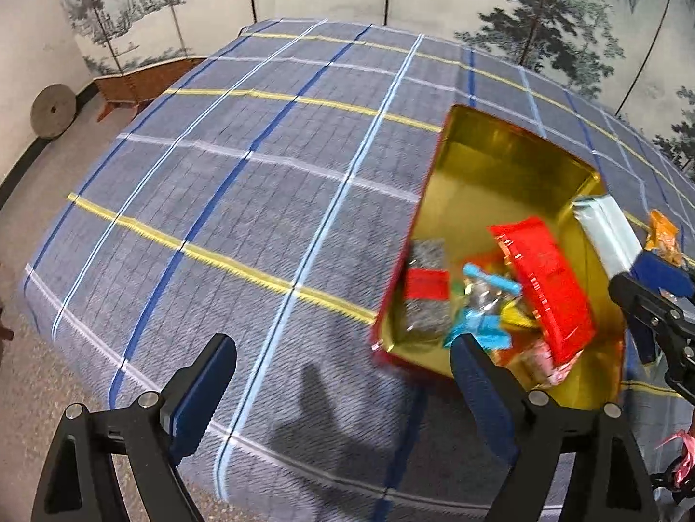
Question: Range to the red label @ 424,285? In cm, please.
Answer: 16.4 cm or so.

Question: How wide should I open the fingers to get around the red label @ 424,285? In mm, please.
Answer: Around 18 mm, I'd say.

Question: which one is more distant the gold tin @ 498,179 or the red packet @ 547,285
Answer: The gold tin, I'd say.

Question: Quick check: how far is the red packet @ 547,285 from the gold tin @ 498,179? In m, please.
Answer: They're about 0.135 m apart.

